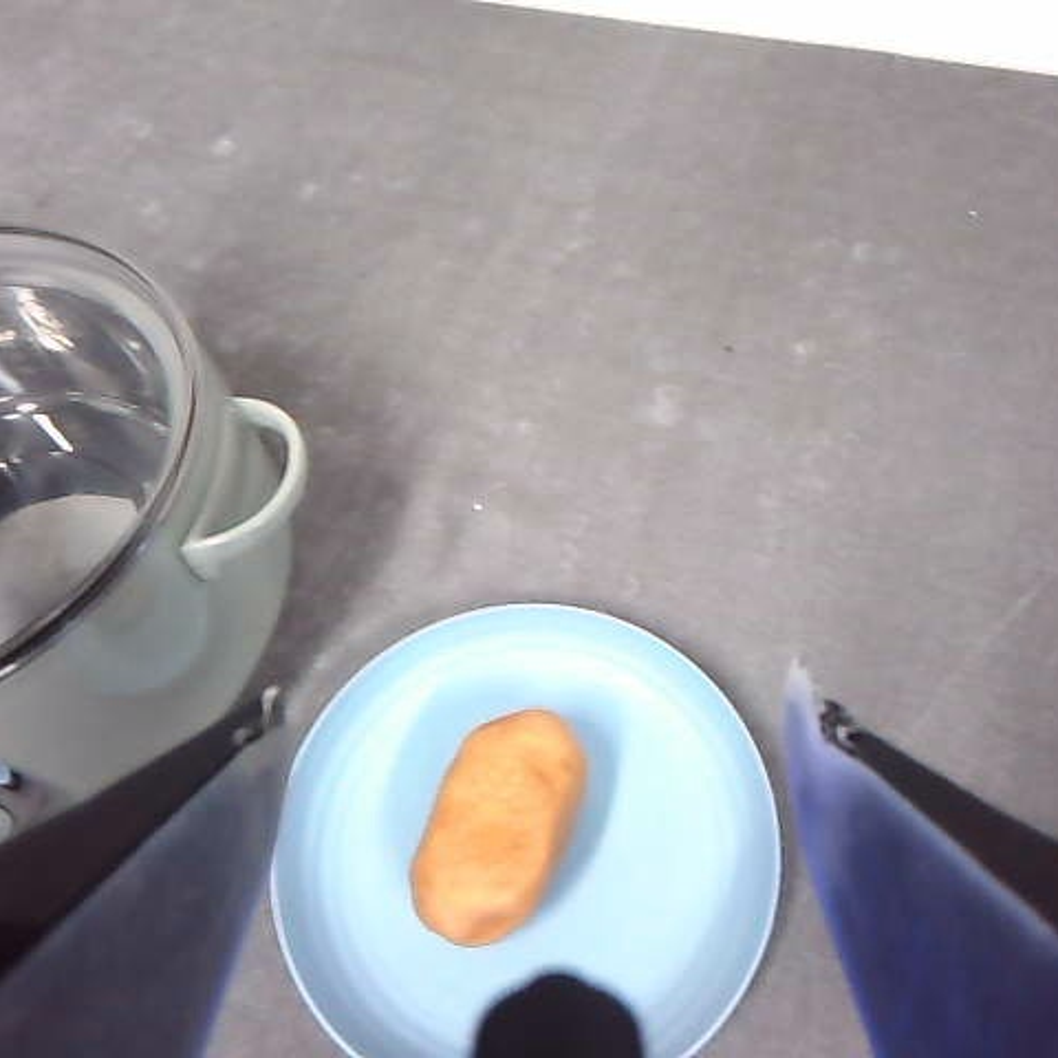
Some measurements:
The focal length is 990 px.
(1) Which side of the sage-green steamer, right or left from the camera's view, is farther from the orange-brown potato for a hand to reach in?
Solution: left
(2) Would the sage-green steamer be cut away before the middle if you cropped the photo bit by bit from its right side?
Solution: no
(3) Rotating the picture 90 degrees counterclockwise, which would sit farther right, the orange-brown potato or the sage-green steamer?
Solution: the orange-brown potato
